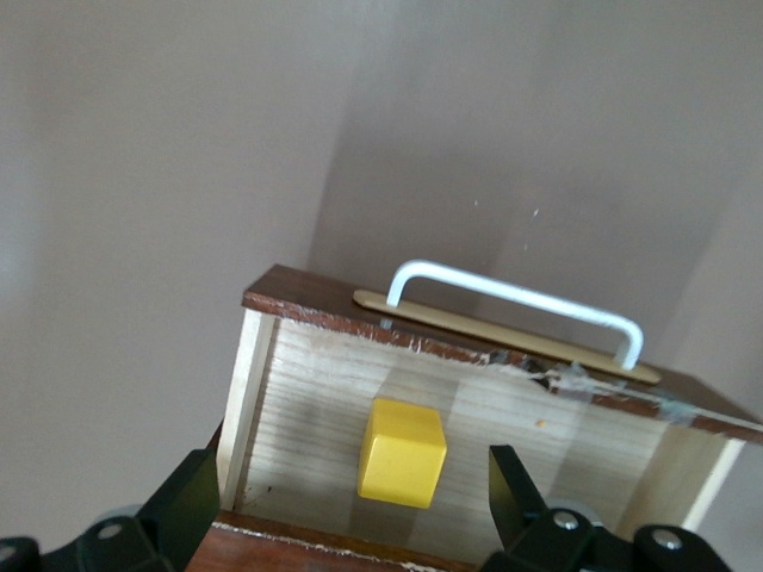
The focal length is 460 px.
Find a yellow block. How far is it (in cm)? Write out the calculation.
Pixel: (403, 449)
Edges: (393, 502), (413, 405)
Size in the image = √((413 − 393)² + (502 − 405)²) = 99 px
Real size ≈ 6.6 cm
Distance = focal length × real size ÷ size in the image = 460 × 6.6 ÷ 99 = 30.7 cm
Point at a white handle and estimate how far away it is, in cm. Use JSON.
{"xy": [414, 268], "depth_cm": 28.3}
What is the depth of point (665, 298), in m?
0.441
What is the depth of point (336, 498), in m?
0.363
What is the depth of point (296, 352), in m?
0.331
